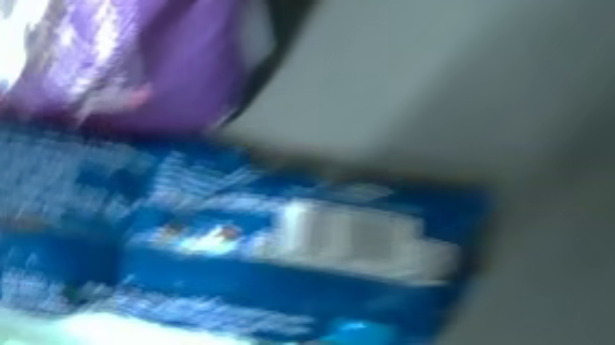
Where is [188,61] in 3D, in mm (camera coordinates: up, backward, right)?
(26, -170, -29)

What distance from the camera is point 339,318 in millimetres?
191

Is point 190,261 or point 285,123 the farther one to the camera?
point 285,123

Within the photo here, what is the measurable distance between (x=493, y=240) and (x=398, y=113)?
0.162 feet

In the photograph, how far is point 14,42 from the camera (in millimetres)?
150

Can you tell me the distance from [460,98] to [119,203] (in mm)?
107

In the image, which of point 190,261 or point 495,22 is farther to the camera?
point 495,22

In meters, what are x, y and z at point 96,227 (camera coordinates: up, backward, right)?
(-0.014, -0.178, -0.055)

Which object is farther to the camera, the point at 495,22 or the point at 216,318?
the point at 495,22

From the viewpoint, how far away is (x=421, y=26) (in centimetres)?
21.8

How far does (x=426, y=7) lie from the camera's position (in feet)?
0.714

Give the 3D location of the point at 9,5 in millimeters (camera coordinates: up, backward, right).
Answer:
(34, -142, -61)

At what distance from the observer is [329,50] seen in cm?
21.5

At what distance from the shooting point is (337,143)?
21.6 centimetres

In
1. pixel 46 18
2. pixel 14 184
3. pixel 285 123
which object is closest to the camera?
pixel 46 18

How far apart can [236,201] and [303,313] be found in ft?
0.117

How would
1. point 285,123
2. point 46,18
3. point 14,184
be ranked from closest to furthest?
point 46,18 < point 14,184 < point 285,123

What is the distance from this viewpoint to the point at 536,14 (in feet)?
0.725

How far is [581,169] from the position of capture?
0.224 meters

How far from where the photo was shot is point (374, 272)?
0.639 feet

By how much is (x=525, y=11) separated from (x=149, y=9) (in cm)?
12.1

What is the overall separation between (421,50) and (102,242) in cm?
11.0

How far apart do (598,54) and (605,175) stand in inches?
1.44
